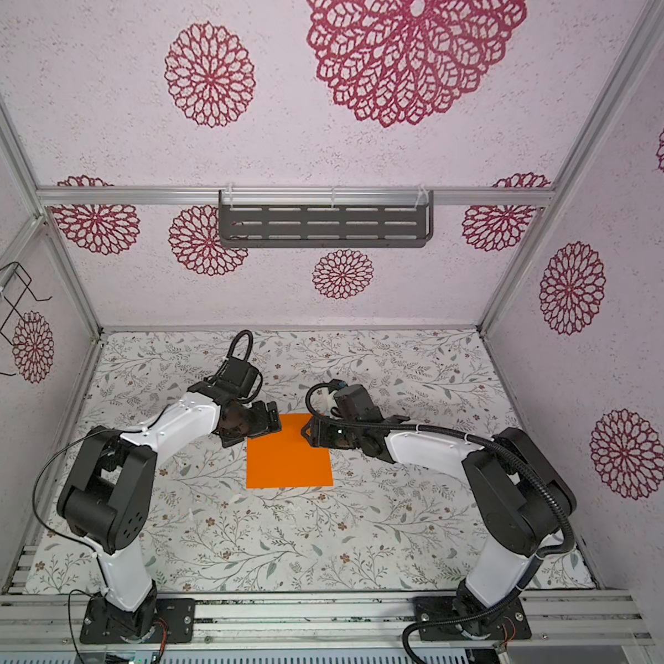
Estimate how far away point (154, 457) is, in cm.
49.5
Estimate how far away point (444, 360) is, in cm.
117.1
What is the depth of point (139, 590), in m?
0.63
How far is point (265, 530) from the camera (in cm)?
86.6
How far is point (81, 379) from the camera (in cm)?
118.2
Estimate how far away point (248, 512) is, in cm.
88.9
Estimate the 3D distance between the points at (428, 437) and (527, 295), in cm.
72.2
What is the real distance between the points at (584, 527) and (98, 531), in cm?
99.6
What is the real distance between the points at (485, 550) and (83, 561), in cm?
73.2
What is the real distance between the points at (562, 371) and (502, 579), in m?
0.60
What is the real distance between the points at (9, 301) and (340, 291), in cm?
82.0
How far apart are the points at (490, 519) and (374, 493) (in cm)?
41.4
